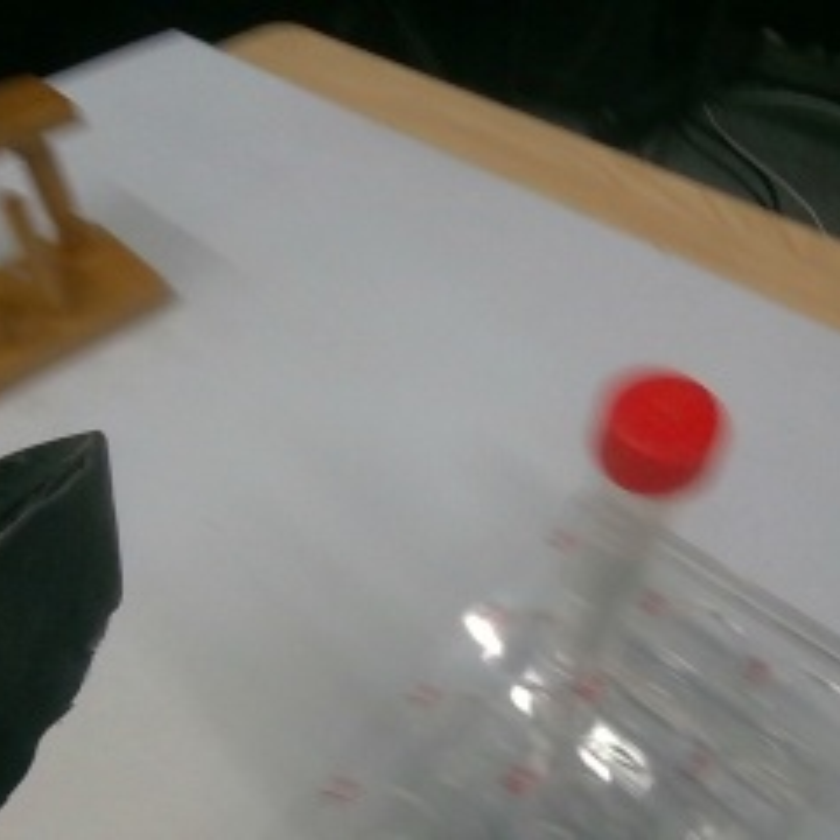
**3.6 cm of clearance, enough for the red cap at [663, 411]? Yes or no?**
Yes

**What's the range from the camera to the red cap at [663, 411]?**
Around 127 mm.

